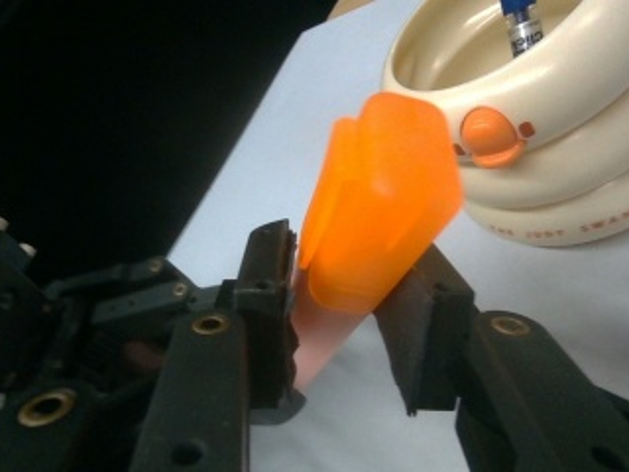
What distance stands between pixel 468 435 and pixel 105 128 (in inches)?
34.27

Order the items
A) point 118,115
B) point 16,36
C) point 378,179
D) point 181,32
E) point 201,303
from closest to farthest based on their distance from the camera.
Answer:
point 378,179 < point 201,303 < point 16,36 < point 118,115 < point 181,32

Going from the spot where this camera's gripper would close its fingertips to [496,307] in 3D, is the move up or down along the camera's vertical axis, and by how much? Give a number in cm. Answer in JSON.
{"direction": "down", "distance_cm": 2.7}

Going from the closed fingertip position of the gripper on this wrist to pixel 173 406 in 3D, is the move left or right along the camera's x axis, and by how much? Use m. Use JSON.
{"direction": "left", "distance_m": 0.020}

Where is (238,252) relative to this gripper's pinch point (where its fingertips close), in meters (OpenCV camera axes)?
(-0.074, 0.009, 0.282)

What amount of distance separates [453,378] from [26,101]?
0.85 meters

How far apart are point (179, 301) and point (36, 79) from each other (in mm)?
757

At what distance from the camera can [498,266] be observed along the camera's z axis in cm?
21.4

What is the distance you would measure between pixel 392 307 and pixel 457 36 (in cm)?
16.3

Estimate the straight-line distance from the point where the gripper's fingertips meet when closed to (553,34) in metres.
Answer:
0.10

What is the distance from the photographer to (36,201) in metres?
0.73

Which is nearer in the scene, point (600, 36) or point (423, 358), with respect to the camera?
point (423, 358)

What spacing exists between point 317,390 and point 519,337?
199 millimetres

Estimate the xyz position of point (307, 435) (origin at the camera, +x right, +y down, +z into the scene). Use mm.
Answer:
(-4, 112, 239)

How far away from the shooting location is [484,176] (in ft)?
0.55

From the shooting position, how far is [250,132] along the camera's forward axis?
1.713 ft

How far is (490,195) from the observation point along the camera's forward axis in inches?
6.89

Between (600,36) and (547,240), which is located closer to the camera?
(600,36)

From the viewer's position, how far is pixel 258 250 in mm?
90

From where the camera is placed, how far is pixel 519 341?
0.224 ft

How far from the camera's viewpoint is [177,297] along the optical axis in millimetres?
162

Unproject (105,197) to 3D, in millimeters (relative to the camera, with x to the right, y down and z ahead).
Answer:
(-406, -74, 806)

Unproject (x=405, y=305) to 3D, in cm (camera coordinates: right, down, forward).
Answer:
(1.8, 1.4, 8.4)

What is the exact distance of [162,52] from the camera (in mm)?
852

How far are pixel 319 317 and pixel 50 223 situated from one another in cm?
80.5

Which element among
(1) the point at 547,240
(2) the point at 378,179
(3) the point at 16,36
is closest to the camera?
(2) the point at 378,179

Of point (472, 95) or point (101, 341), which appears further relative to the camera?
point (101, 341)
